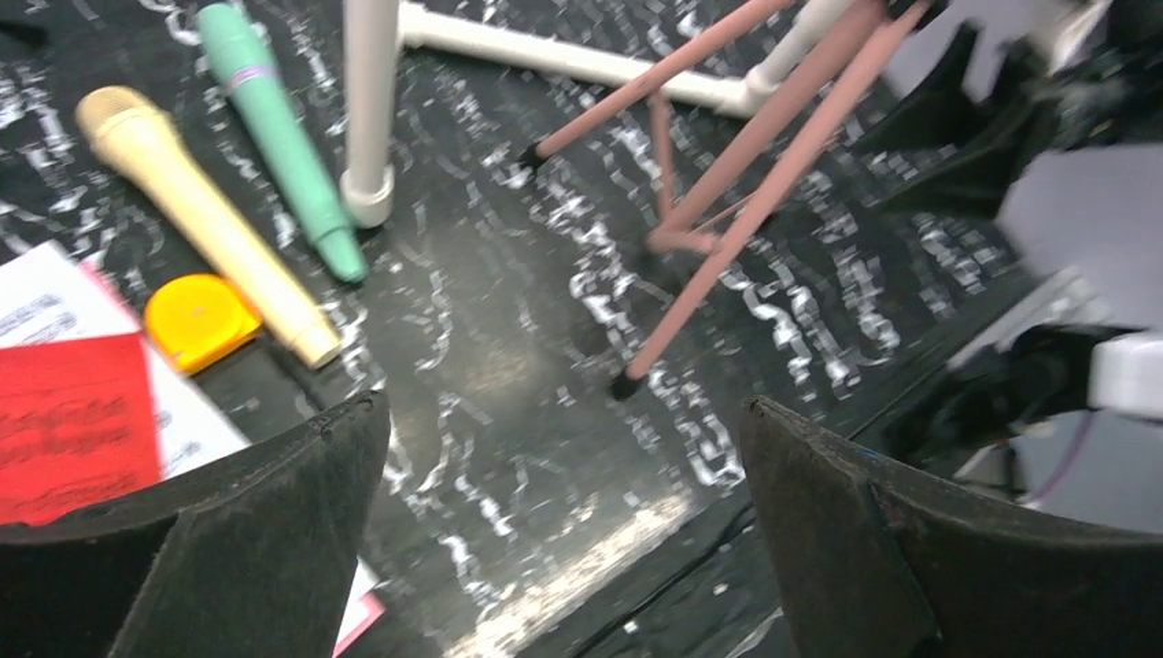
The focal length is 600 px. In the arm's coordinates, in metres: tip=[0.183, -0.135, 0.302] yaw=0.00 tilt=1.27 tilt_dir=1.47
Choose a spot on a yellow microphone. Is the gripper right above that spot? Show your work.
Yellow microphone: pixel (126, 126)
Spot straight below the gripper: (431, 508)
Offset right in the picture: about -0.224 m
Offset up in the picture: about 0.230 m
Picture right, in the arm's axes = (cos(yaw), sin(yaw)) = (cos(0.00), sin(0.00)) = (1.000, 0.000)
Picture up, in the arm's axes = (-sin(yaw), cos(yaw)) = (0.000, 1.000)
Move = offset right * picture right + offset up * picture up = -0.224 * (1.000, 0.000) + 0.230 * (0.000, 1.000) = (-0.224, 0.230) m
Target = tip + move = (0.183, -0.135) + (-0.224, 0.230) = (-0.041, 0.095) m
Distance to move = sqrt((-0.224)^2 + 0.230^2) = 0.321 m
Lined up (within 0.02 m)? 0.321 >= 0.02, so no
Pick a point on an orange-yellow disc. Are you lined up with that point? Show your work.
Orange-yellow disc: pixel (203, 321)
Spot straight below the gripper: (431, 508)
Offset right in the picture: about -0.158 m
Offset up in the picture: about 0.110 m
Picture right, in the arm's axes = (cos(yaw), sin(yaw)) = (cos(0.00), sin(0.00)) = (1.000, 0.000)
Picture up, in the arm's axes = (-sin(yaw), cos(yaw)) = (0.000, 1.000)
Move = offset right * picture right + offset up * picture up = -0.158 * (1.000, 0.000) + 0.110 * (0.000, 1.000) = (-0.158, 0.110) m
Target = tip + move = (0.183, -0.135) + (-0.158, 0.110) = (0.025, -0.025) m
Distance to move = sqrt((-0.158)^2 + 0.110^2) = 0.193 m
Lined up (within 0.02 m)? 0.193 >= 0.02, so no
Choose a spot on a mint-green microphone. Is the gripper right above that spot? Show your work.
Mint-green microphone: pixel (240, 55)
Spot straight below the gripper: (431, 508)
Offset right in the picture: about -0.172 m
Offset up in the picture: about 0.312 m
Picture right, in the arm's axes = (cos(yaw), sin(yaw)) = (cos(0.00), sin(0.00)) = (1.000, 0.000)
Picture up, in the arm's axes = (-sin(yaw), cos(yaw)) = (0.000, 1.000)
Move = offset right * picture right + offset up * picture up = -0.172 * (1.000, 0.000) + 0.312 * (0.000, 1.000) = (-0.172, 0.312) m
Target = tip + move = (0.183, -0.135) + (-0.172, 0.312) = (0.011, 0.177) m
Distance to move = sqrt((-0.172)^2 + 0.312^2) = 0.356 m
Lined up (within 0.02 m)? 0.356 >= 0.02, so no
